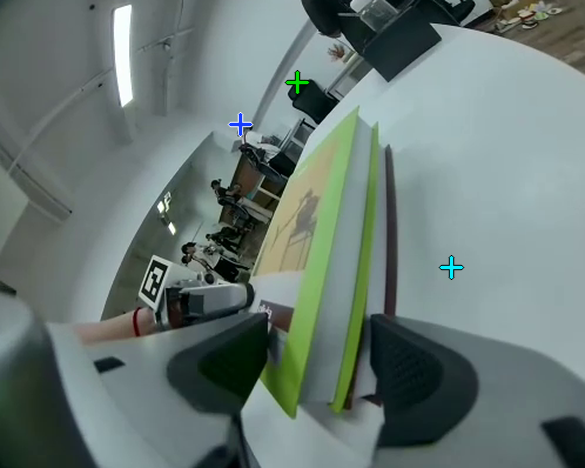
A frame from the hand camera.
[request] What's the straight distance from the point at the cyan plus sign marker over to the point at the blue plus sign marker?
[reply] About 152.1 inches.
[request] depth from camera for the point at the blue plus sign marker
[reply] About 121.6 inches.
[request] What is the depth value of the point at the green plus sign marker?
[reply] About 84.4 inches.
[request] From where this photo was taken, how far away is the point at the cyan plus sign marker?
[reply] About 3.1 inches.
